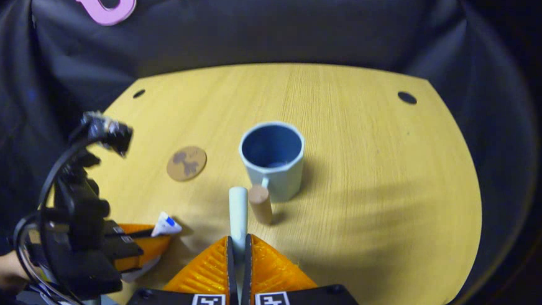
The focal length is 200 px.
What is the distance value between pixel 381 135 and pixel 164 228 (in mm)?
387

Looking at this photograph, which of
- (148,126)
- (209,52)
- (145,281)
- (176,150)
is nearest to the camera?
(145,281)

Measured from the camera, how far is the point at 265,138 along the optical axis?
0.831 ft

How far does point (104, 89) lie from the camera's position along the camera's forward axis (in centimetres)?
58.6

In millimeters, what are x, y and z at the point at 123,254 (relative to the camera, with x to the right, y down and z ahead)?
(-140, 116, 130)

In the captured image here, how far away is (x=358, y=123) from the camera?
345 millimetres

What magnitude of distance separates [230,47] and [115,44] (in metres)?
0.439

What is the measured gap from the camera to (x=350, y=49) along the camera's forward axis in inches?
18.04

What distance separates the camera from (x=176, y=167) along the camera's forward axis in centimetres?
31.0

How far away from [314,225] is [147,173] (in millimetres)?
296

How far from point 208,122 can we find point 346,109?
0.922 feet

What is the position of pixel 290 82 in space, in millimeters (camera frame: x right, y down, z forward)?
(53, -192, 458)

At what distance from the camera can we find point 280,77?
0.478 metres

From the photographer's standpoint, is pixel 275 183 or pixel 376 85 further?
pixel 376 85

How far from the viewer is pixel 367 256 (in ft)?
0.640

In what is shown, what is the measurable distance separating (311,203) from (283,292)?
197 mm

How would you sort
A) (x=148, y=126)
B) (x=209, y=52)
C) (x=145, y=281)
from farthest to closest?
(x=209, y=52)
(x=148, y=126)
(x=145, y=281)

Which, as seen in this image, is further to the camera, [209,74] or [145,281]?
[209,74]

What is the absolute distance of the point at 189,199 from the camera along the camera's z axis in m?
0.270

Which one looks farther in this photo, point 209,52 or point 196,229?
point 209,52

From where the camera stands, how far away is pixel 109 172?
1.050 feet

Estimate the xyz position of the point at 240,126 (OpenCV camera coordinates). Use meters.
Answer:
(-0.057, -0.055, 0.366)

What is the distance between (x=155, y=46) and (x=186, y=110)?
1.210ft
